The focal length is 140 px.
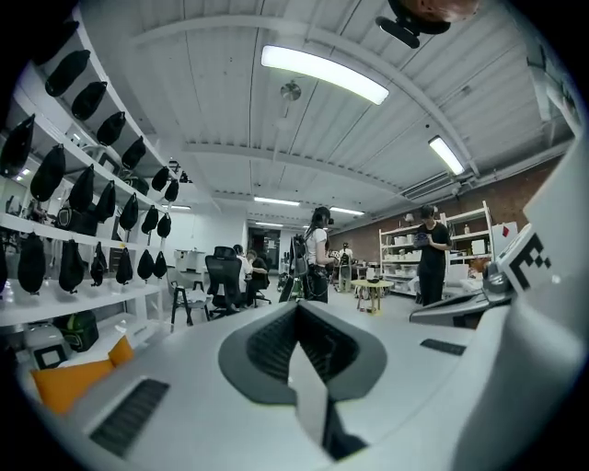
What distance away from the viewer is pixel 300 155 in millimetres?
2359

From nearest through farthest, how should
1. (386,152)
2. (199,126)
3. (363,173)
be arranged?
(199,126) < (386,152) < (363,173)

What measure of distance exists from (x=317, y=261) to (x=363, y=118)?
78.45 inches

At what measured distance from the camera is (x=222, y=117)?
1.485 m

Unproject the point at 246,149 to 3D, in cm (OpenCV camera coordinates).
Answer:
(-83.5, -148.2, 210.6)

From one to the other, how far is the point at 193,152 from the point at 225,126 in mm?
742

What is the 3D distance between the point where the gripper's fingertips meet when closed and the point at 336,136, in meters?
2.437

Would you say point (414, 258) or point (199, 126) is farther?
point (414, 258)

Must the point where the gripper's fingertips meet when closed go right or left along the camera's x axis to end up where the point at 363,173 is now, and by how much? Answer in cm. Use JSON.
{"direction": "right", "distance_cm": 146.8}

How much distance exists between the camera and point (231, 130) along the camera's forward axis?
5.712 feet

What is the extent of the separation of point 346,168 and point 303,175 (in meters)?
0.926

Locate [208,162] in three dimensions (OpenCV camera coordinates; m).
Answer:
(-1.754, -1.490, 2.382)

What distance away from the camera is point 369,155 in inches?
85.24

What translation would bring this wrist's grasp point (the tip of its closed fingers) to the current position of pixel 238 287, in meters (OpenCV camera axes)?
(-0.775, 0.661, 1.664)

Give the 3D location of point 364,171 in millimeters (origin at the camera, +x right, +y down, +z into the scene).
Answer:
(1489, -1363, 2636)

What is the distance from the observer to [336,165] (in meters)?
2.551

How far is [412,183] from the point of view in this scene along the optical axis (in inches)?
106.89

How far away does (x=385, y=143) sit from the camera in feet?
5.941

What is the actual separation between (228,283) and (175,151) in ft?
7.617

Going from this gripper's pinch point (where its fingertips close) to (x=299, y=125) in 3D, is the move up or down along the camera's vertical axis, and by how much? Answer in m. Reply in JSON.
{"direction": "up", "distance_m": 1.640}

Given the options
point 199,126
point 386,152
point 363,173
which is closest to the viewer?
point 199,126

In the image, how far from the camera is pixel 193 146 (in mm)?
1869

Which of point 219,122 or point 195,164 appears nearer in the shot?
point 219,122

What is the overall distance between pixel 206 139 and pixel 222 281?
231.9cm

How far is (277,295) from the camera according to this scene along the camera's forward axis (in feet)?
10.983

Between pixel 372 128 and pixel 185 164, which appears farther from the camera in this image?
pixel 185 164

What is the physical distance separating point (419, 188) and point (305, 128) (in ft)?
10.175
